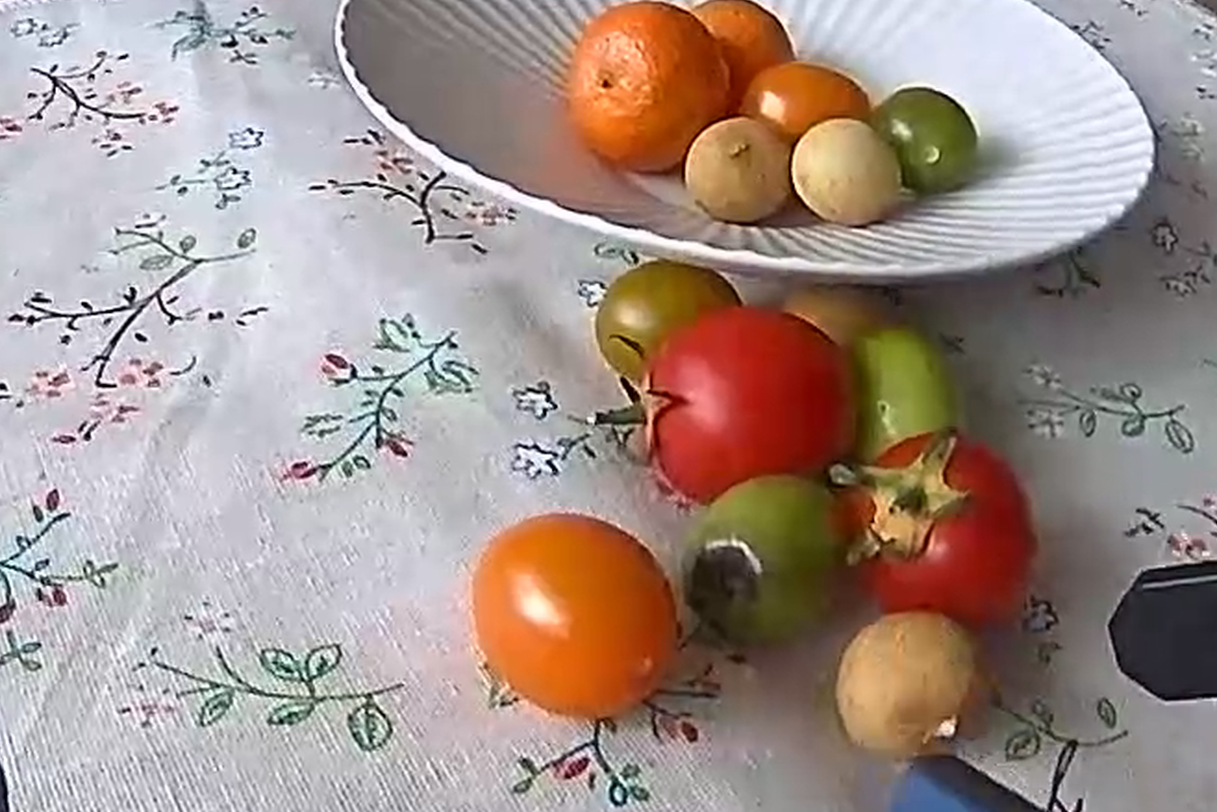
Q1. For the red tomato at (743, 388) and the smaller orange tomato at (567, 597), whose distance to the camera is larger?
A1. red tomato

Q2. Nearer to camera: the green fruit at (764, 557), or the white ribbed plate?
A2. green fruit

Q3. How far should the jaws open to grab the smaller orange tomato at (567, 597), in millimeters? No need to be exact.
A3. 34

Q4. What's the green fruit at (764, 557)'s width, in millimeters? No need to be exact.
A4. 27

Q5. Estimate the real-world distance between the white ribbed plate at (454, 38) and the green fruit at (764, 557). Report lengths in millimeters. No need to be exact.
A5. 193

